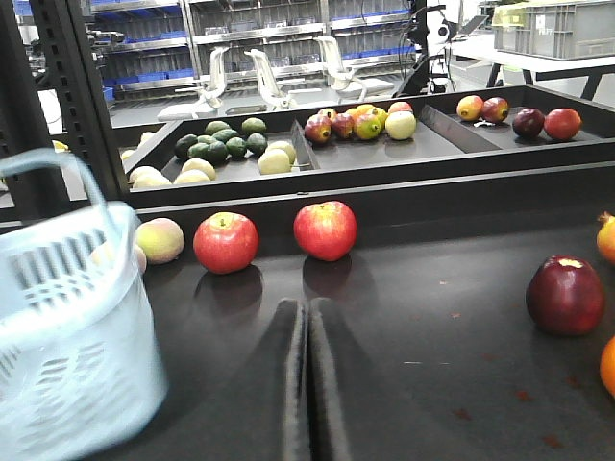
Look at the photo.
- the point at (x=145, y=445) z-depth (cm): 44.8
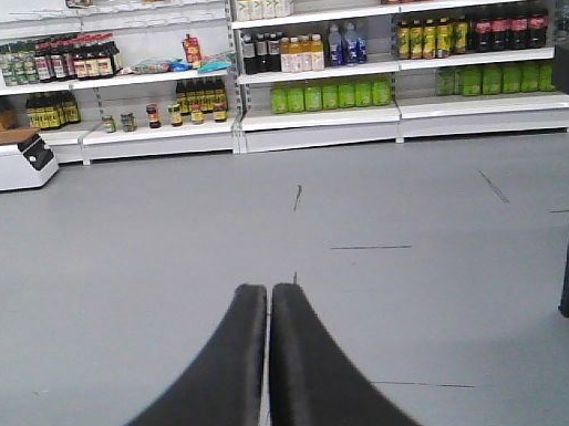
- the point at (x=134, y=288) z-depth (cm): 193.8
